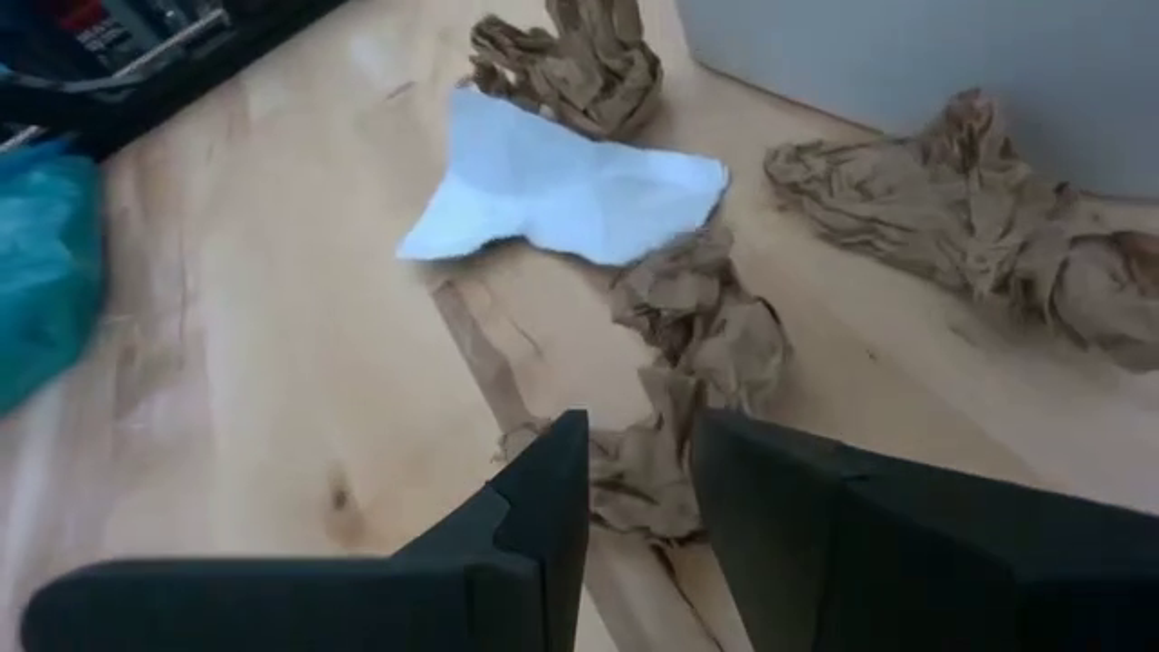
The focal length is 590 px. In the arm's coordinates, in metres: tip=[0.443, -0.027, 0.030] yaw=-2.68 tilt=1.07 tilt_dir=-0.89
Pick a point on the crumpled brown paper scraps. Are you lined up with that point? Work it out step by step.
Crumpled brown paper scraps: pixel (698, 372)
Where the gripper would land, going straight down: (671, 477)
Error right in the image ≈ 0.012 m
Error up in the image ≈ 0.014 m
Image right, in the arm's axes = (cos(yaw), sin(yaw)) = (cos(-2.68), sin(-2.68)) = (-0.895, -0.445)
Image up, in the arm's axes = (-sin(yaw), cos(yaw)) = (0.445, -0.895)
Move = error right × image right + error up × image up = 0.012 × (-0.895, -0.445) + 0.014 × (0.445, -0.895) = (-0.005, -0.018) m
New position = tip + move = (0.443, -0.027) + (-0.005, -0.018) = (0.438, -0.045) m
Distance to move = √((-0.005)² + (-0.018)²) = 0.019 m
Lined up (within 0.02 m)? 0.019 < 0.02, so yes
